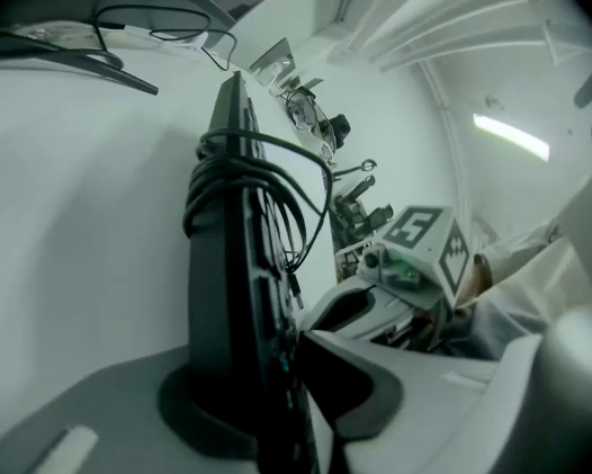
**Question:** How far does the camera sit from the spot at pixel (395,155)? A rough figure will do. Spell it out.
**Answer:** two hundred ninety-one centimetres

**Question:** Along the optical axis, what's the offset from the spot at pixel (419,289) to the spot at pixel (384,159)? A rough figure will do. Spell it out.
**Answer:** two hundred eighty-six centimetres

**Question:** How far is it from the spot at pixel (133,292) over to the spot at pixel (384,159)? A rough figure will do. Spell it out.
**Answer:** three hundred seventy-four centimetres

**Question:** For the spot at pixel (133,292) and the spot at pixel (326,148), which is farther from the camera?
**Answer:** the spot at pixel (326,148)

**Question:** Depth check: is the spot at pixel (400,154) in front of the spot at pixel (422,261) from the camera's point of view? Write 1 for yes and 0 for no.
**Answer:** 0

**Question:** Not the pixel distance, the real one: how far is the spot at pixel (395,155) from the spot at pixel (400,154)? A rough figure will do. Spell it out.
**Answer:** nine centimetres

